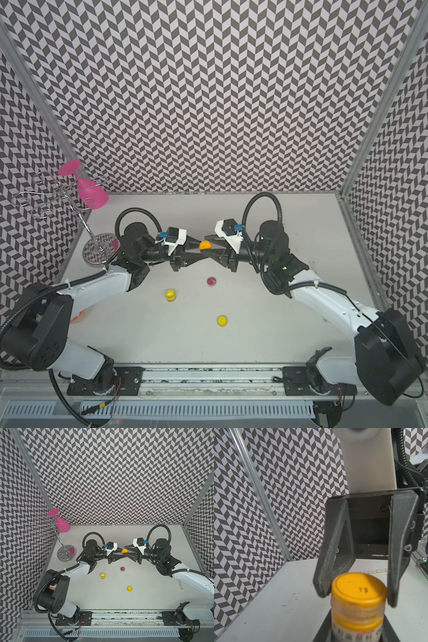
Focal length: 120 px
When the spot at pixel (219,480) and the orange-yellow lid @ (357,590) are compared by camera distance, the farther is the spot at pixel (219,480).
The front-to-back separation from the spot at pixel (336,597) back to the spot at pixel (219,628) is 0.393 m.
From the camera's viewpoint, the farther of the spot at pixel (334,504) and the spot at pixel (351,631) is the spot at pixel (334,504).
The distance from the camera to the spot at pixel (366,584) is 0.068 m.
